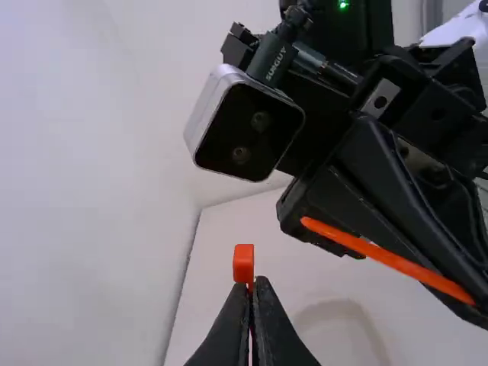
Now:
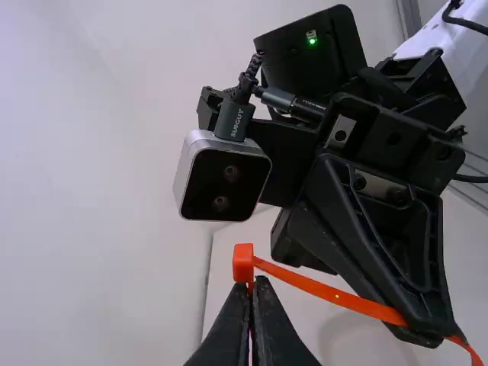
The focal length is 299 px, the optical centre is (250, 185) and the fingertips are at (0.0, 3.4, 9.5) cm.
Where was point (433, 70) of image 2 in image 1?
[460, 61]
